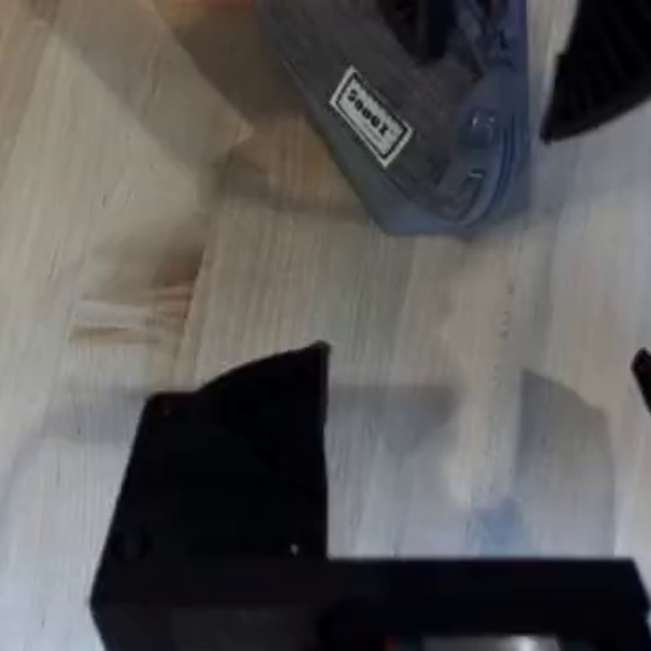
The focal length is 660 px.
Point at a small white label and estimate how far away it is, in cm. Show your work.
Position in the image: (380, 127)
Edge pixels: (338, 86), (400, 149)
Size in pixels = √((400 − 338)² + (149 − 86)²) = 88 px
True size ≈ 3.7 cm
Distance from the camera = focal length × true size / size in pixels = 660 × 3.7 / 88 = 27.8 cm
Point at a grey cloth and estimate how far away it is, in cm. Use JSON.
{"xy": [436, 190], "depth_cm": 26.3}
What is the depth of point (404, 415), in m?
0.287
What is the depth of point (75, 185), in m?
0.291
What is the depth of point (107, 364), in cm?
27.9
